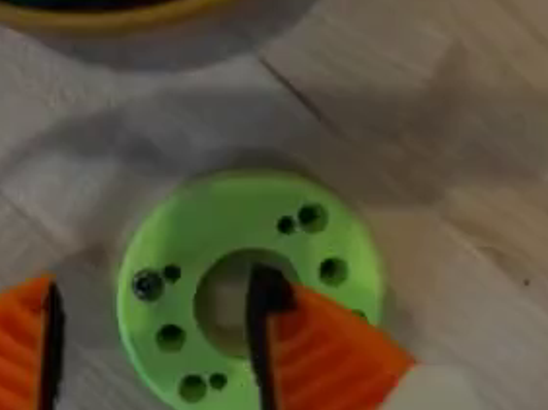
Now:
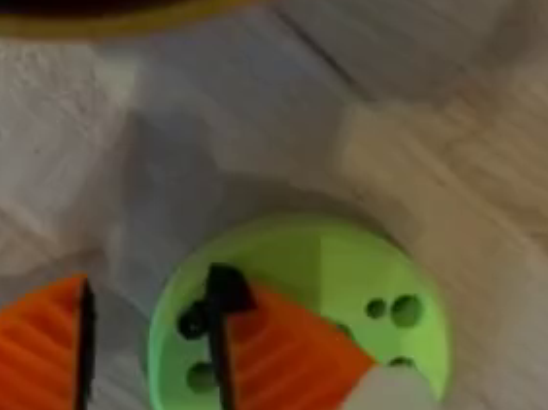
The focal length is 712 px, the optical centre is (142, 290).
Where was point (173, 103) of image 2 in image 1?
[174, 132]
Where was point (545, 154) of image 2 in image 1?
[487, 179]
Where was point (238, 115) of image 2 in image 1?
[227, 142]
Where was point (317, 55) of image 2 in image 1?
[292, 95]
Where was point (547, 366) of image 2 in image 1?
[504, 367]
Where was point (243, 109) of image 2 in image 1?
[232, 137]
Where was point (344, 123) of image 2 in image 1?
[316, 150]
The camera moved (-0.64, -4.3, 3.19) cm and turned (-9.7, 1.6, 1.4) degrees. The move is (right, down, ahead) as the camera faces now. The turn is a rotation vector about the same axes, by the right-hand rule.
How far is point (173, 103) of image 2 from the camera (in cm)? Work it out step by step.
In image 1: (174, 132)
Lens distortion: small
Without the rotation = (174, 132) rotated by (9.7, -1.6, -1.4) degrees = (150, -1)
Shift in y = -1 - 103 = -104 px
Pixels from centre = -1 - 290 = -291 px
Depth = (focal length * move down - pixels from centre * move ahead) / shift = (712 * (-4.3) - (-291) * 3.19) / (-104) = (-3061.6 - (-928.29)) / (-104) = -2133.31 / (-104) = 20.5 cm
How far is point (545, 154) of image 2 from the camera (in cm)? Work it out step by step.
In image 1: (487, 179)
Lens distortion: small
Without the rotation = (487, 179) rotated by (9.7, -1.6, -1.4) degrees = (473, 45)
Shift in y = 45 - 154 = -109 px
Pixels from centre = 45 - 290 = -245 px
Depth = (focal length * move down - pixels from centre * move ahead) / shift = (712 * (-4.3) - (-245) * 3.19) / (-109) = (-3061.6 - (-781.55)) / (-109) = -2280.05 / (-109) = 20.9 cm
